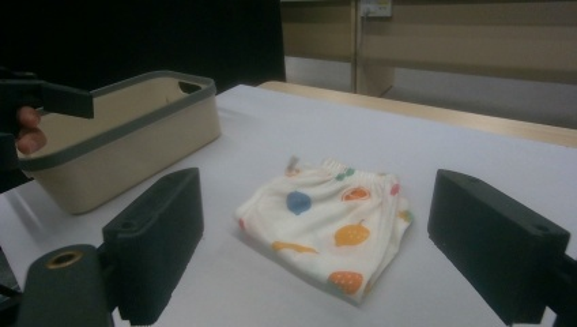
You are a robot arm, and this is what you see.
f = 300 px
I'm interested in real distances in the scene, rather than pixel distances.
How far off is the spot at pixel (472, 145) from the spot at pixel (404, 282)? Reply in plain English.
The actual distance between the spot at pixel (404, 282) and the spot at pixel (472, 145) is close to 0.248 metres.
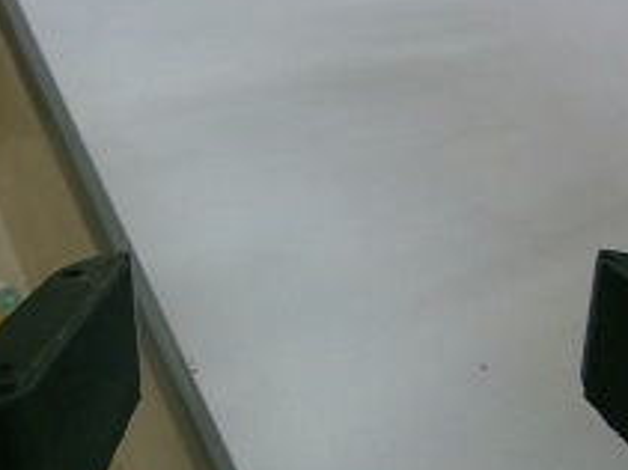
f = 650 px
How far off is the spot at pixel (25, 90) from the spot at pixel (569, 13)? Reply in plain English.
The actual distance between the spot at pixel (569, 13) and the spot at pixel (25, 90) is close to 0.429 metres.
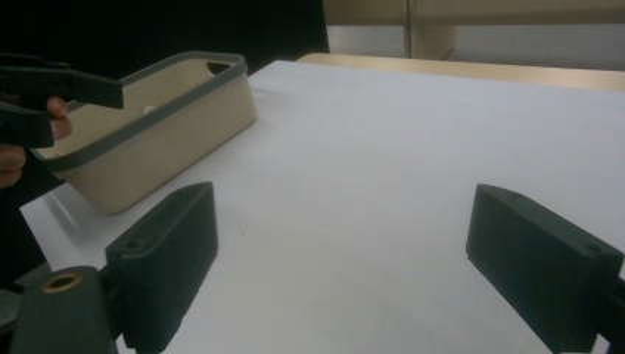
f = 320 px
How far off is the spot at pixel (431, 269) from the spot at pixel (549, 49)? Reply in plain English.
The actual distance between the spot at pixel (549, 49) and the spot at pixel (431, 269) is close to 2.218 metres.
